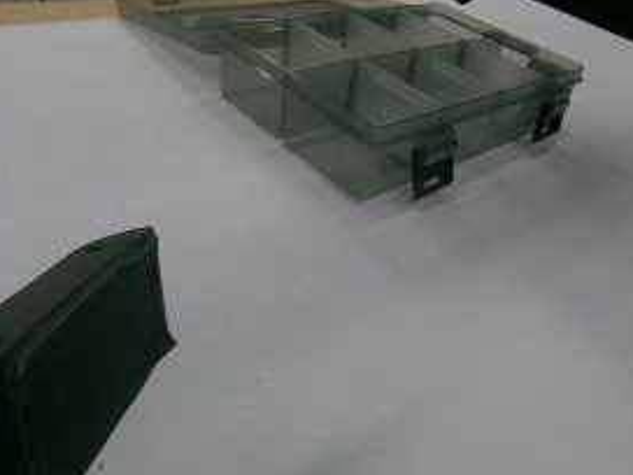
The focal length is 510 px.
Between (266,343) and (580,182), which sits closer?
(266,343)

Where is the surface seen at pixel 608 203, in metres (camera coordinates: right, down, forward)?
(0.167, -0.019, 0.274)

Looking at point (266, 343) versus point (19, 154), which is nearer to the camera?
point (266, 343)

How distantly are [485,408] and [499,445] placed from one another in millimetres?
13

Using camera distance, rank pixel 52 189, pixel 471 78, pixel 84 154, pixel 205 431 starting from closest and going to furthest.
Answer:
pixel 205 431 → pixel 52 189 → pixel 84 154 → pixel 471 78

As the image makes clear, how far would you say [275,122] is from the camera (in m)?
0.273

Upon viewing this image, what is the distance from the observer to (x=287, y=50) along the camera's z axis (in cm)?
31.6

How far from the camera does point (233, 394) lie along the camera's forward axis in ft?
0.532

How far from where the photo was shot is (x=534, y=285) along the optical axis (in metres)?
0.216

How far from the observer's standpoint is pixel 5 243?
200 mm

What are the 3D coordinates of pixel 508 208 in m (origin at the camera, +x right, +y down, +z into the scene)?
(0.101, -0.015, 0.258)

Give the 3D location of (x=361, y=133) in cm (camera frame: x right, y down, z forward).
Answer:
(2.0, -4.5, 21.8)

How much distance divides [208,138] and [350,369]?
156 mm

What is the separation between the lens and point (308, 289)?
199 mm

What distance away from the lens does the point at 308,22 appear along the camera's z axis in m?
0.322

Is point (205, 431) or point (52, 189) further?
point (52, 189)

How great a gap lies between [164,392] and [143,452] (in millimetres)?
19

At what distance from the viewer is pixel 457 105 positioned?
9.51 inches

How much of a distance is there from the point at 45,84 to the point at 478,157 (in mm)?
250

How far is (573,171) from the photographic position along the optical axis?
0.296 metres

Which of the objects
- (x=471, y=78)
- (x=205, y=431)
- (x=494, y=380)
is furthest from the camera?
(x=471, y=78)

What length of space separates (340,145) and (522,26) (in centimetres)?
38.9
